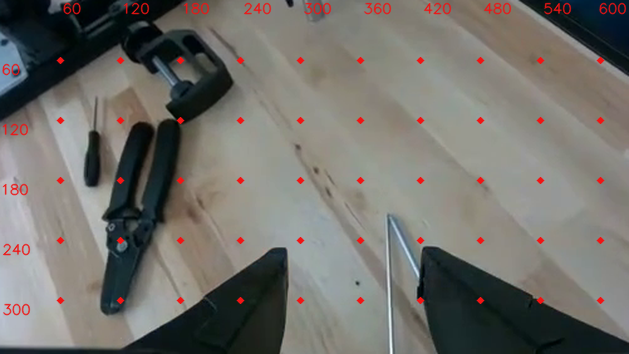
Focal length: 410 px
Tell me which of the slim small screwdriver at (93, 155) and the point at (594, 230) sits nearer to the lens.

the point at (594, 230)

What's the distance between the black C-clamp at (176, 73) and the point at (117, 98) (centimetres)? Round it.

7 cm

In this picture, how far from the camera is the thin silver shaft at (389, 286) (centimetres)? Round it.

26 cm

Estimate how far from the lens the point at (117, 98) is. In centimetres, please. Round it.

39 cm

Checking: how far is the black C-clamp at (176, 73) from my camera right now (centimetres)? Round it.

37 cm

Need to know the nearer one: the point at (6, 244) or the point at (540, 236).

the point at (540, 236)

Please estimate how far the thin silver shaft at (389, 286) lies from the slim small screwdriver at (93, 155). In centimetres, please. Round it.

28 cm

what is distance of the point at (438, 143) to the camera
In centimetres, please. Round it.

30 cm

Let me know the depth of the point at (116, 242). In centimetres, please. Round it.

31 cm

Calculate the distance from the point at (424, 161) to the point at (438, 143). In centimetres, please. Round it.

2 cm

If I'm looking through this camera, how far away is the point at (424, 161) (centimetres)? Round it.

30 cm

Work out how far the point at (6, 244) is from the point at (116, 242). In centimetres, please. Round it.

12 cm

